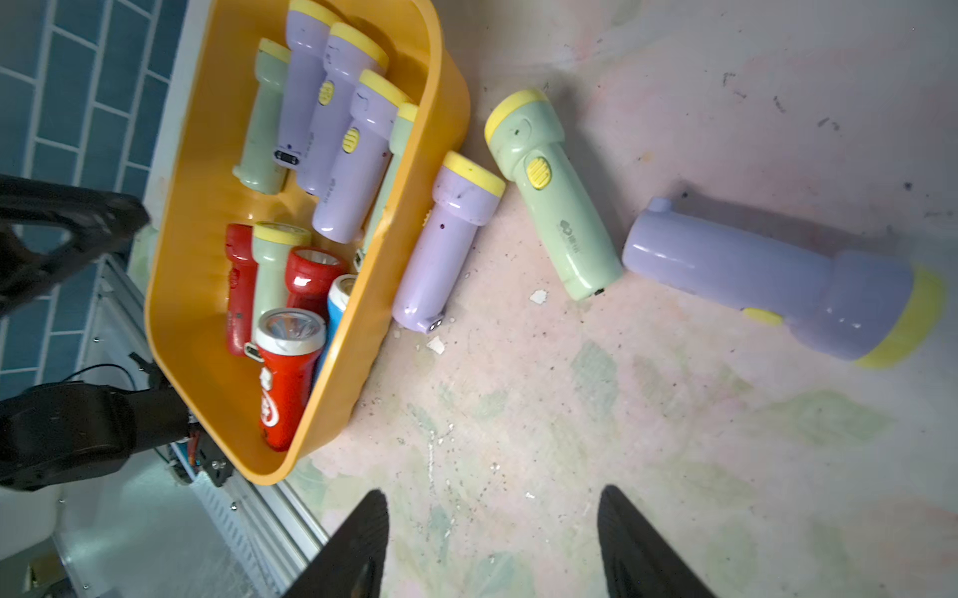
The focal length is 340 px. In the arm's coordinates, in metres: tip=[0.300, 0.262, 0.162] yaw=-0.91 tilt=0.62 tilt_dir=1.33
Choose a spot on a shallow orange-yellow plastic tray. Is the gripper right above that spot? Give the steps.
Shallow orange-yellow plastic tray: at (214, 378)
Where the gripper would land: (574, 390)
Gap right in the picture ≈ -0.343 m
Gap up in the picture ≈ -0.013 m, after correcting for the viewing angle (in raw pixels, the point is above the landing spot)
Picture right, in the arm's axes = (cos(yaw), sin(yaw)) = (cos(-0.91), sin(-0.91)) = (0.614, -0.790)
Picture up, in the arm's axes = (-sin(yaw), cos(yaw)) = (0.790, 0.614)
Move = gap right * picture right + gap up * picture up = -0.343 * (0.614, -0.790) + (-0.013) * (0.790, 0.614) = (-0.221, 0.263) m
Target = tip + move = (0.300, 0.262) + (-0.221, 0.263) = (0.079, 0.525) m
Distance to move = sqrt((-0.221)^2 + 0.263^2) = 0.344 m
Lined up (within 0.02 m)? 0.344 >= 0.02, so no
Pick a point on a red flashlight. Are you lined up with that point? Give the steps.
Red flashlight: at (237, 231)
Where the gripper would land: (574, 390)
Gap right in the picture ≈ -0.296 m
Gap up in the picture ≈ 0.118 m
Picture right, in the arm's axes = (cos(yaw), sin(yaw)) = (cos(-0.91), sin(-0.91)) = (0.614, -0.790)
Picture up, in the arm's axes = (-sin(yaw), cos(yaw)) = (0.790, 0.614)
Move = gap right * picture right + gap up * picture up = -0.296 * (0.614, -0.790) + 0.118 * (0.790, 0.614) = (-0.089, 0.306) m
Target = tip + move = (0.300, 0.262) + (-0.089, 0.306) = (0.211, 0.568) m
Distance to move = sqrt((-0.089)^2 + 0.306^2) = 0.319 m
Lined up (within 0.02 m)? 0.319 >= 0.02, so no
